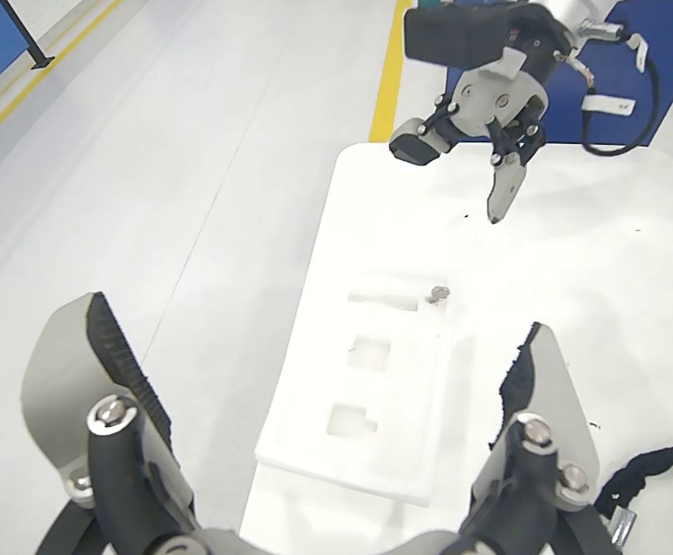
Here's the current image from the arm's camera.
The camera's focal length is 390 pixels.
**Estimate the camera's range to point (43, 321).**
55.7 in

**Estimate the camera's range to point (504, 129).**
13.0 in

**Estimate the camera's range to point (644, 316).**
20.0 in

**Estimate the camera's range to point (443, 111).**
14.5 in

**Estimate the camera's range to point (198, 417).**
44.2 in

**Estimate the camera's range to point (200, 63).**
95.1 in

